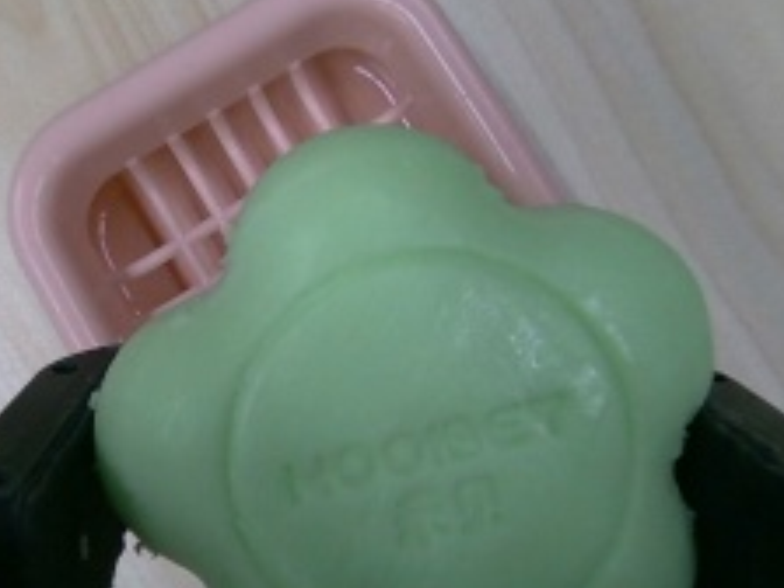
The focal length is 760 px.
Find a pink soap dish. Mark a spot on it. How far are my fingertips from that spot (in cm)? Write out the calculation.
Where the fingertips would meet: at (359, 383), depth ≈ 11.2 cm
Pink soap dish: at (334, 54), depth ≈ 13.5 cm
Ahead = object depth − fingertip depth = 13.5 − 11.2 = 2.3 cm
Right of the fingertips ≈ -0.3 cm
Down from the fingertips ≈ -5.7 cm
Distance = √(ahead² + right² + down²) = √(2.3² + (-0.3)² + (-5.7)²) = 6.2 cm
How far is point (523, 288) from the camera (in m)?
0.07
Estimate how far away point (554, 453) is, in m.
0.07
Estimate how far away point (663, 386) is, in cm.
7.2
